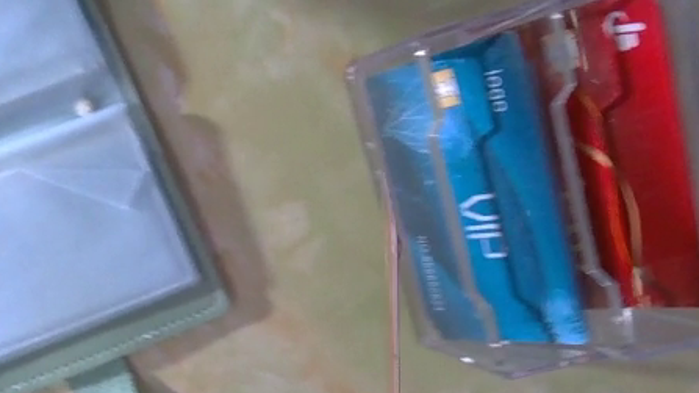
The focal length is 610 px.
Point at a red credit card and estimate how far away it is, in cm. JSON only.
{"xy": [624, 113], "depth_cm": 16.6}
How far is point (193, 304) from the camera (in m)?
0.209
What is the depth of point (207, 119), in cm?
20.3
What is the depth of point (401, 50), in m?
0.199
